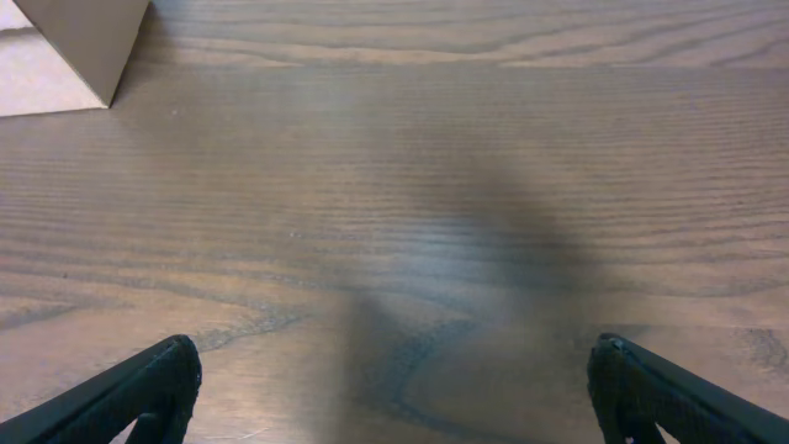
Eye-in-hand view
Q: What's the planar correction from the current tool axis to the cardboard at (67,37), in m?
A: 0.196 m to the left, then 0.072 m up
Q: Estimate how much forward motion is left before the fingertips come level with the cardboard. Use m.
A: about 0.189 m
